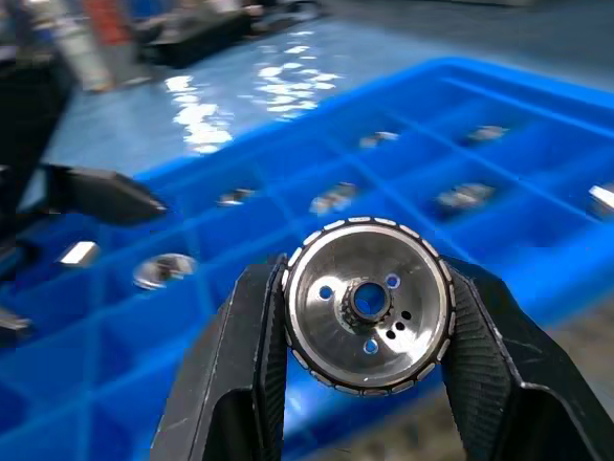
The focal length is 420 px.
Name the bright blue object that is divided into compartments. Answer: a blue divided tray
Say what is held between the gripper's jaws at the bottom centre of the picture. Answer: It is a round silver metal part with a hole in the middle and a notched rim.
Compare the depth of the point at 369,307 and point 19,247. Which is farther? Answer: point 19,247
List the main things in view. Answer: black gripper jaws, round metal part, blue compartment tray, small shiny metal parts
